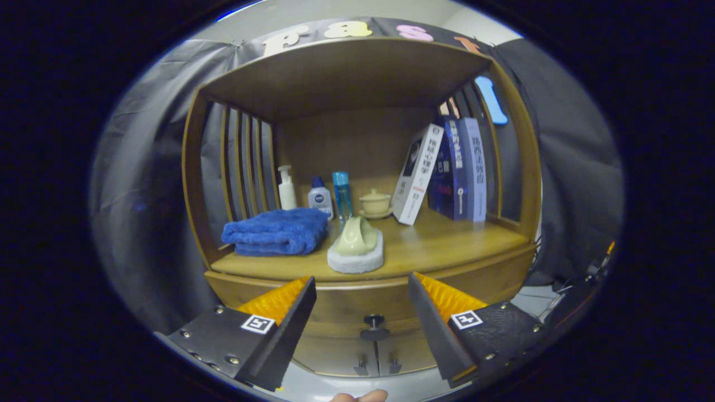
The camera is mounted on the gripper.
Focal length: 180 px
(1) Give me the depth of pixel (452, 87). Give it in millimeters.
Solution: Approx. 314 millimeters.
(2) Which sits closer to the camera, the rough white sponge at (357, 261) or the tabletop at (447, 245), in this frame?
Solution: The rough white sponge.
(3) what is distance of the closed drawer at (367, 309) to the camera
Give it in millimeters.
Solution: Approx. 202 millimeters.
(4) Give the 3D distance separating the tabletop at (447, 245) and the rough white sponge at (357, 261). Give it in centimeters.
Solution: Approx. 14.4 centimeters.
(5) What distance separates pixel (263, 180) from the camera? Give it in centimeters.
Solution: Approx. 45.6 centimeters.
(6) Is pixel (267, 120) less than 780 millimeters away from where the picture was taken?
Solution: Yes.
